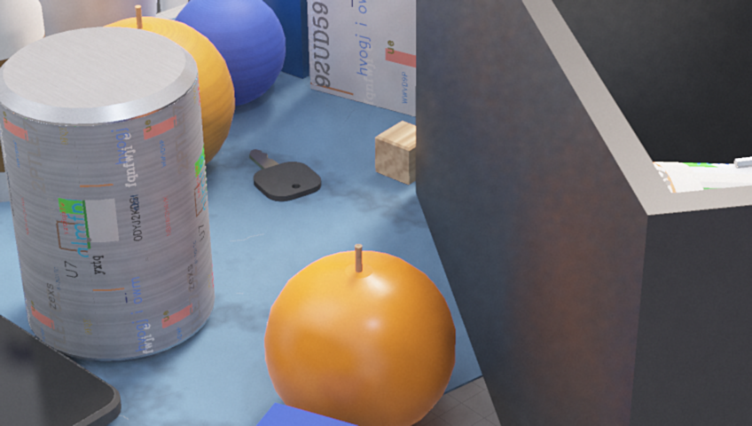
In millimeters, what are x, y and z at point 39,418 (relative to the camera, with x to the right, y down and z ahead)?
(-120, 73, 588)

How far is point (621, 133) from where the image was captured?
1.404 ft

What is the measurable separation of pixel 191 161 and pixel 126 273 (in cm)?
4.8

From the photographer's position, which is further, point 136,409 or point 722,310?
point 136,409

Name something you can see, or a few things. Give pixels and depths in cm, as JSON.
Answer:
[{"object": "cube", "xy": [397, 153], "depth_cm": 73.4}, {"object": "can", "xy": [108, 192], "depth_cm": 58.6}]

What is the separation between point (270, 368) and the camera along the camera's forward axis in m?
0.575

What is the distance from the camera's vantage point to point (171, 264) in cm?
61.3

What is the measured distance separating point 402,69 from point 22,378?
10.31 inches

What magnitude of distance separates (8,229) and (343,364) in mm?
223

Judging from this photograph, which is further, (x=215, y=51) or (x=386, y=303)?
(x=215, y=51)

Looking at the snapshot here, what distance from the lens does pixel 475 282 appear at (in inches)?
24.23

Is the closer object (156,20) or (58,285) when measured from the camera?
(58,285)

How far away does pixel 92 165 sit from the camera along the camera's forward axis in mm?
579

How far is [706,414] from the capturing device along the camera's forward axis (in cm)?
43.0

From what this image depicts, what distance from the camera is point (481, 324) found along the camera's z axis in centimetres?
61.1

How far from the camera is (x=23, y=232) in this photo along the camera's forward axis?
610 mm

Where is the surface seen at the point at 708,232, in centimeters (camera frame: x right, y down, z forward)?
(8.1, 0.5, 39.9)

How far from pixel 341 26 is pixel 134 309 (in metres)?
0.230
